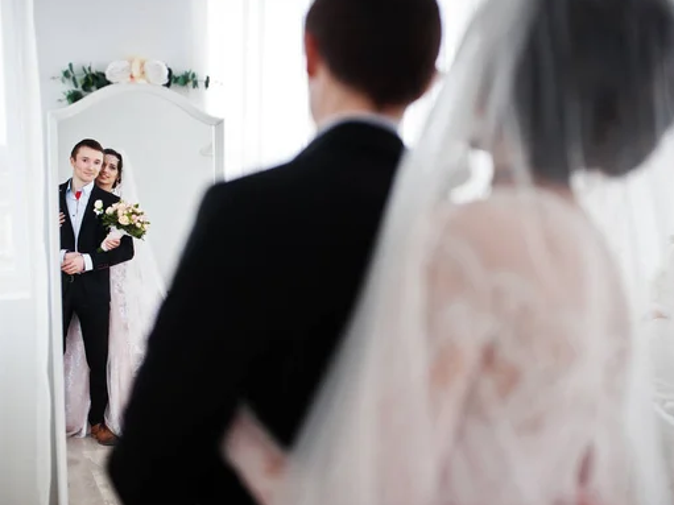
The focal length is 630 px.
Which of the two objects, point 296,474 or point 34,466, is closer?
point 296,474

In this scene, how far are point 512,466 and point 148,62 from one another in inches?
57.3

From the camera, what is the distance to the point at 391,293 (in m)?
0.56

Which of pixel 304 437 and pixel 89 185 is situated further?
pixel 89 185

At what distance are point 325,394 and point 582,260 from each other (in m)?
0.26

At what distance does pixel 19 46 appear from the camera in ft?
5.10

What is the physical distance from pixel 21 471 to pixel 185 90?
111 cm

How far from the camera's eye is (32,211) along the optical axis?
1577 mm

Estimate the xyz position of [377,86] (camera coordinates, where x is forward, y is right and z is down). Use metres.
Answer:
(0.61, 0.04, -0.16)

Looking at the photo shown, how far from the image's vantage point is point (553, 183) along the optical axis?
60 centimetres

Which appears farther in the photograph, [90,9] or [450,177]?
[90,9]

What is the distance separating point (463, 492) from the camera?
1.90 feet

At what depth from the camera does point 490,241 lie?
53 centimetres

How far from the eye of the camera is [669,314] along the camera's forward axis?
0.81 meters

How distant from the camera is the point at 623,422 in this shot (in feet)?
2.24

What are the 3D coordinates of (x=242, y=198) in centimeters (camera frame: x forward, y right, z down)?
(55, -8, -5)

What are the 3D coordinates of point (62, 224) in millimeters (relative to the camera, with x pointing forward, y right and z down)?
(1599, -698, -70)

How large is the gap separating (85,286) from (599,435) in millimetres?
1367

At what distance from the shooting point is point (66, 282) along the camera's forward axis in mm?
1625

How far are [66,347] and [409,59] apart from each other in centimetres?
138

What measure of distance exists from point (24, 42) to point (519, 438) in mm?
1519
